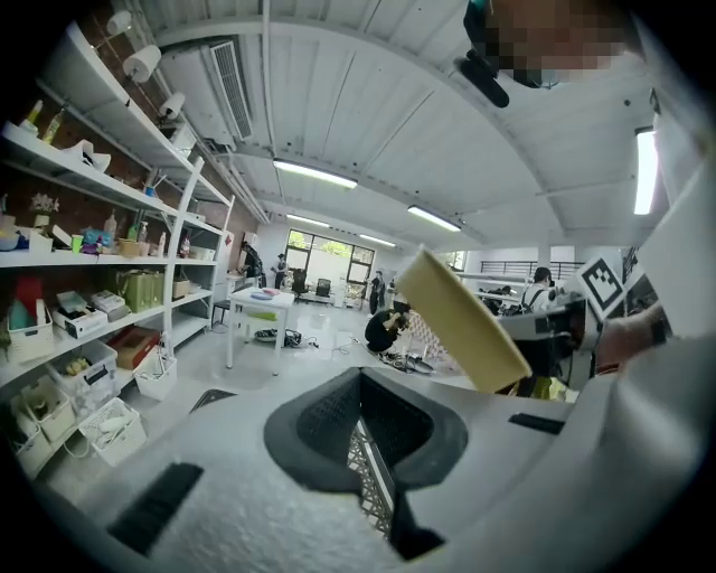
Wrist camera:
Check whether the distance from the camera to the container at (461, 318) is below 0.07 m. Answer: nope
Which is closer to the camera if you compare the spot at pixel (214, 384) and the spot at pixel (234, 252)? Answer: the spot at pixel (214, 384)
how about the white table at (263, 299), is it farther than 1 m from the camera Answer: yep
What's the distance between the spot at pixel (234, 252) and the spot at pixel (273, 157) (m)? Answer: 3.06 m
